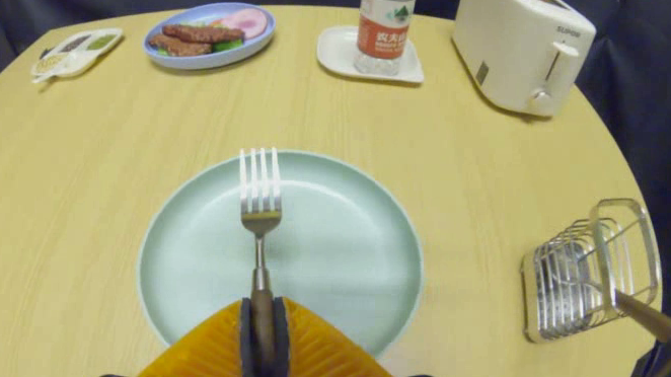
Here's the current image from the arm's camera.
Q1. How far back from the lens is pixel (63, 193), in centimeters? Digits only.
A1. 25.4

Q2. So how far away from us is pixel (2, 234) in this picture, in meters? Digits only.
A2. 0.206

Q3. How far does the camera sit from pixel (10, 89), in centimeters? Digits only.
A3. 35.1

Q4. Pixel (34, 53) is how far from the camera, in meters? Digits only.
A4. 0.424

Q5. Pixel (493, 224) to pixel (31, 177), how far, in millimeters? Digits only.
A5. 504

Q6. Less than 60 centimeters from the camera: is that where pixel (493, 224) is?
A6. Yep.

